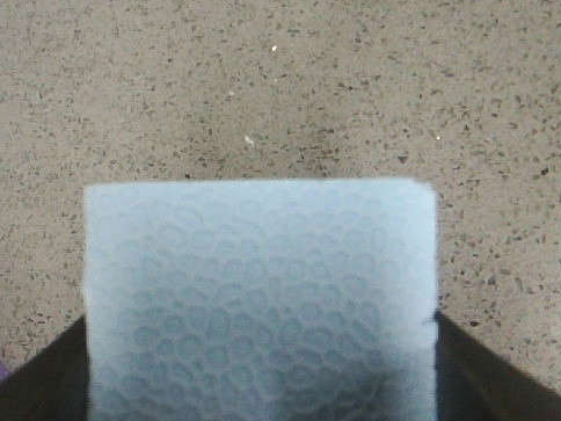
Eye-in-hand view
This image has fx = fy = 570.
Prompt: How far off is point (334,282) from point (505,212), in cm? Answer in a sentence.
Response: The Euclidean distance from point (505,212) to point (334,282) measures 14.2 centimetres.

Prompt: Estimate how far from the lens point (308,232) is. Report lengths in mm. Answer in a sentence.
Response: Looking through the camera, point (308,232) is about 94 millimetres away.

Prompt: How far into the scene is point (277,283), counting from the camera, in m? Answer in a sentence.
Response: From the viewpoint of this photo, point (277,283) is 0.092 metres away.

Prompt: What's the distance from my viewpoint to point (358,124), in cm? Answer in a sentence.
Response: In this image, the depth of point (358,124) is roughly 23.6 centimetres.

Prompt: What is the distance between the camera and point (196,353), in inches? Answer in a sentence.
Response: Along the camera's viewing axis, point (196,353) is 3.6 inches out.

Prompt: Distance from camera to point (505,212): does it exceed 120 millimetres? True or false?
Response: True.

